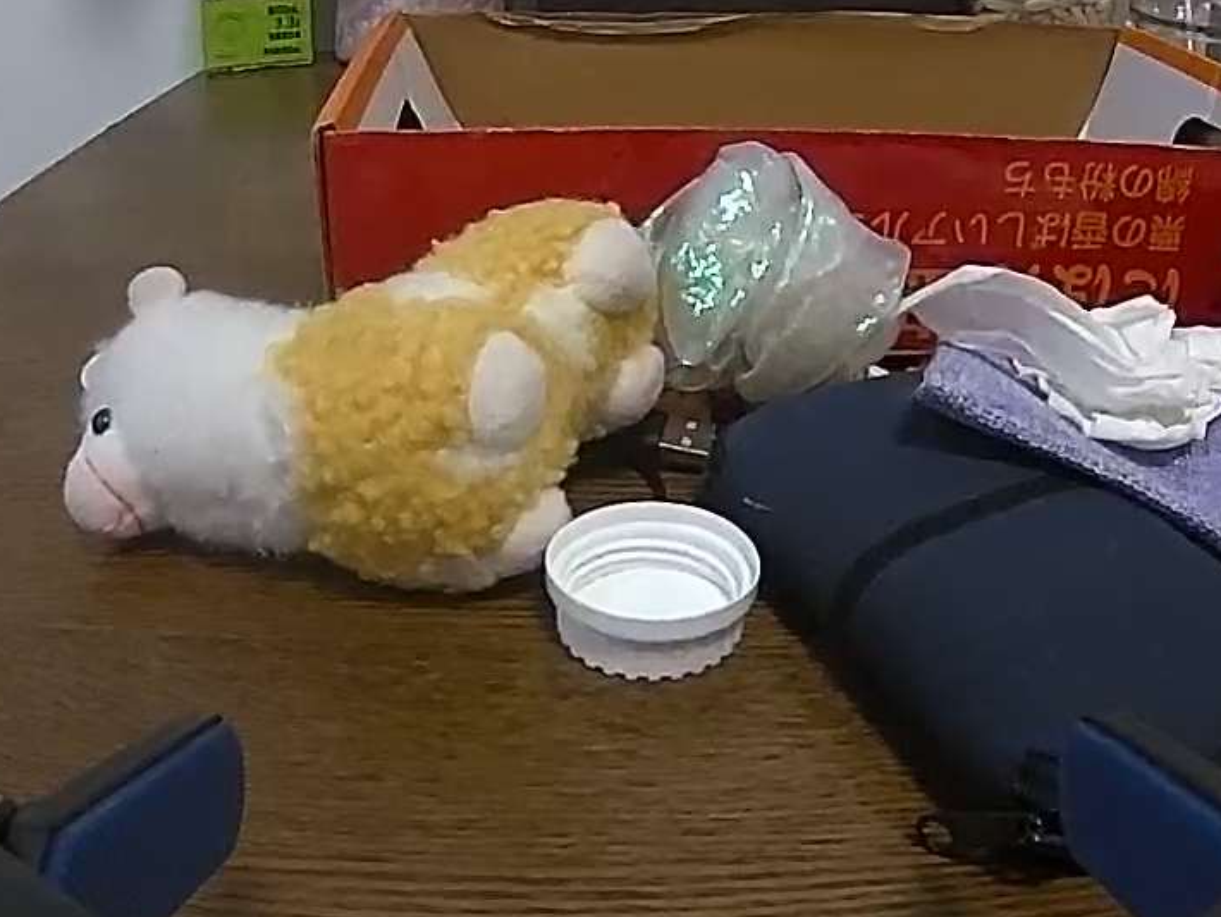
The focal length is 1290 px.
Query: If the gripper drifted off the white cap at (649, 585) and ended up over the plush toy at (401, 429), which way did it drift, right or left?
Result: left
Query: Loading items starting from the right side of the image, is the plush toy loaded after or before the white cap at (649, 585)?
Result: after
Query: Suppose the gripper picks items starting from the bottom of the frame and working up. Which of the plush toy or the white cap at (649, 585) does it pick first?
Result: the white cap
